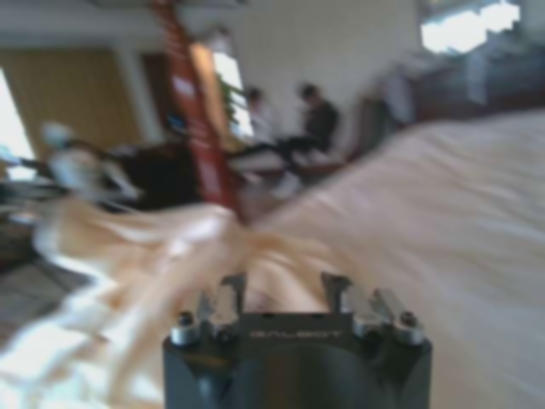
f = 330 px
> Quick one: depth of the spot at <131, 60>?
15.8 feet.
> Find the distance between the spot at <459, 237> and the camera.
1.6 feet.
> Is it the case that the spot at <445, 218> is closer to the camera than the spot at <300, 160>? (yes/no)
Yes.
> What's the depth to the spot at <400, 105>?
9.5 feet.
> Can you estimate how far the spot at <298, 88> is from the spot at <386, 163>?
10.8 feet.
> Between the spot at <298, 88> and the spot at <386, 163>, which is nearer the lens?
The spot at <386, 163>.
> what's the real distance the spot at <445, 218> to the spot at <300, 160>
9.7 feet.
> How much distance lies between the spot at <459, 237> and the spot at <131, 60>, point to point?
17.6 feet.
